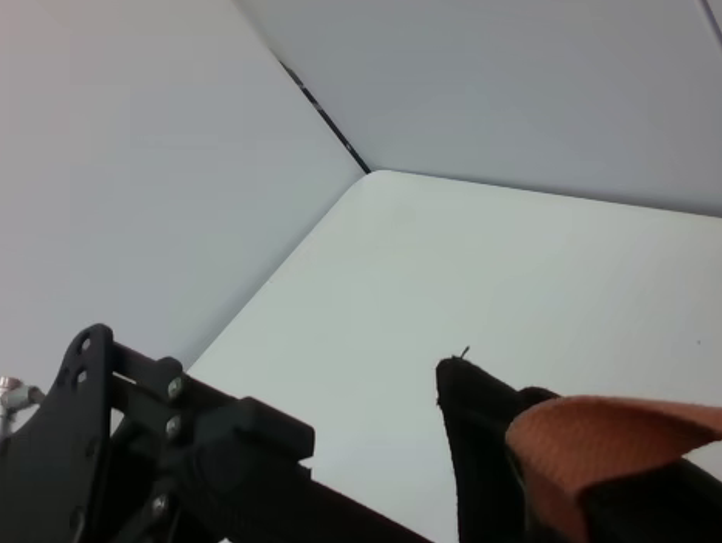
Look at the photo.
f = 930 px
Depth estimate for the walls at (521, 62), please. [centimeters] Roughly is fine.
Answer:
About 52cm.
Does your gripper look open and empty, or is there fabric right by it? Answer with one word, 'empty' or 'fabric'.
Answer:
Fabric
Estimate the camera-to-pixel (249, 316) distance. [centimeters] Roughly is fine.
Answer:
About 73cm.
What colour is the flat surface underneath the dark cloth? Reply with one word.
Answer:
White
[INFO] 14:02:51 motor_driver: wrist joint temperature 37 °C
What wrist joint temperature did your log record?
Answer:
The log recorded a wrist joint temperature of 37 °C.
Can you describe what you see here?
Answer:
A black mechanical gripper and a piece of black and orange-brown fabric are in front of a white surface with pale grey panels behind it.
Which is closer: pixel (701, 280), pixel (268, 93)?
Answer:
Pixel (701, 280), by the look of it.
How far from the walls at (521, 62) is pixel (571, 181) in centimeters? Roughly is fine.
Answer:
11cm
